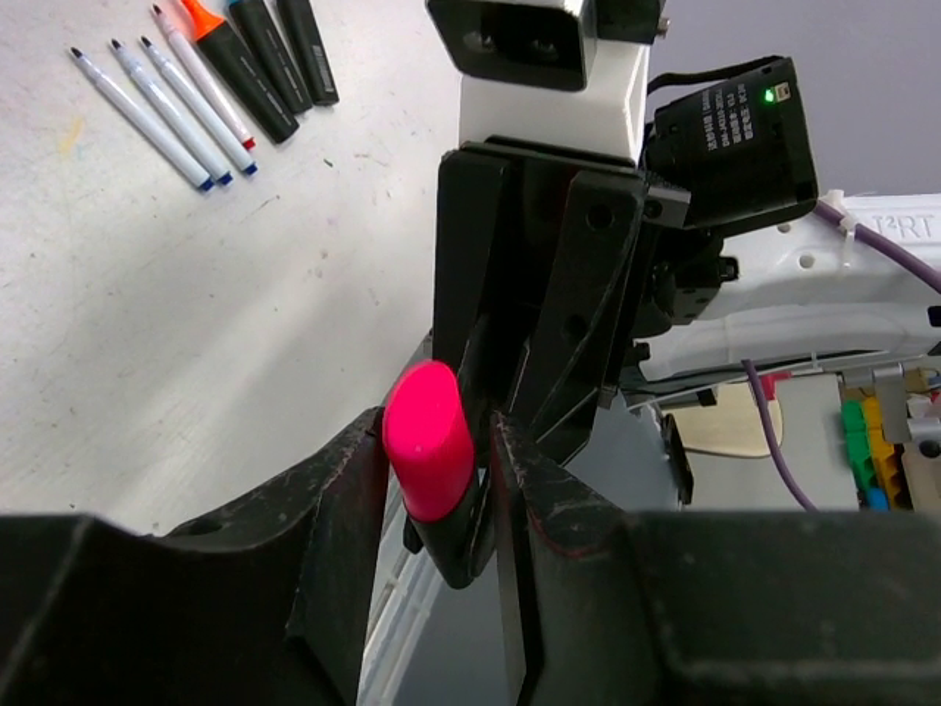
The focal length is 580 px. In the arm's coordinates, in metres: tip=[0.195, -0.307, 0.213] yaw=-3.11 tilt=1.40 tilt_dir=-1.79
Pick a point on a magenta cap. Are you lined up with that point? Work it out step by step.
Magenta cap: pixel (427, 439)
Going straight down, the gripper lands at: (89, 491)
Gap right in the image: about -0.021 m, ignoring height (the point only appears right of the landing spot because of the viewpoint)
Gap up in the image: about -0.010 m, ignoring height (the point only appears above the landing spot because of the viewpoint)
Image right, in the arm's axes = (cos(yaw), sin(yaw)) = (cos(-3.11), sin(-3.11)) = (-1.000, -0.032)
Image up, in the arm's axes = (-sin(yaw), cos(yaw)) = (0.032, -1.000)
Move = gap right * image right + gap up * image up = -0.021 * (-1.000, -0.032) + (-0.010) * (0.032, -1.000) = (0.021, 0.011) m
Target = tip + move = (0.195, -0.307) + (0.021, 0.011) = (0.216, -0.296) m
Distance to move = sqrt(0.021^2 + 0.011^2) = 0.024 m
Lined up (within 0.02 m)? 0.024 >= 0.02, so no
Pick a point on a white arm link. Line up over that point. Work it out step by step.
White arm link: pixel (890, 236)
Going straight down, the gripper lands at: (89, 491)
Gap right in the image: about 0.226 m
Gap up in the image: about 0.134 m
Image right, in the arm's axes = (cos(yaw), sin(yaw)) = (cos(-3.11), sin(-3.11)) = (-1.000, -0.032)
Image up, in the arm's axes = (-sin(yaw), cos(yaw)) = (0.032, -1.000)
Move = gap right * image right + gap up * image up = 0.226 * (-1.000, -0.032) + 0.134 * (0.032, -1.000) = (-0.222, -0.141) m
Target = tip + move = (0.195, -0.307) + (-0.222, -0.141) = (-0.027, -0.448) m
Distance to move = sqrt((-0.222)^2 + (-0.141)^2) = 0.263 m
Lined up before the move (within 0.02 m)? 0.263 >= 0.02, so no
